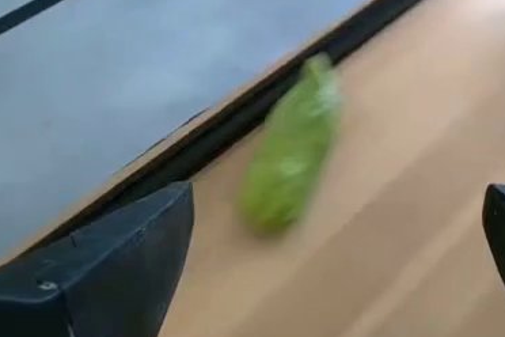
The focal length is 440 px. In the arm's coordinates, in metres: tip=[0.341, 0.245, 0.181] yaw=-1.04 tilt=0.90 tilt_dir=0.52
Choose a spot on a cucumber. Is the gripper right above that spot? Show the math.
Cucumber: pixel (299, 136)
Where the gripper would land: (312, 319)
Gap right in the picture: about -0.010 m
Gap up in the picture: about 0.108 m
Picture right, in the arm's axes = (cos(yaw), sin(yaw)) = (cos(-1.04), sin(-1.04)) = (0.506, -0.862)
Picture up, in the arm's axes = (-sin(yaw), cos(yaw)) = (0.862, 0.506)
Move = gap right * picture right + gap up * picture up = -0.010 * (0.506, -0.862) + 0.108 * (0.862, 0.506) = (0.088, 0.063) m
Goal = tip + move = (0.341, 0.245) + (0.088, 0.063) = (0.429, 0.308) m
Distance to move = sqrt(0.088^2 + 0.063^2) = 0.108 m
Lined up (within 0.02 m)? 0.108 >= 0.02, so no
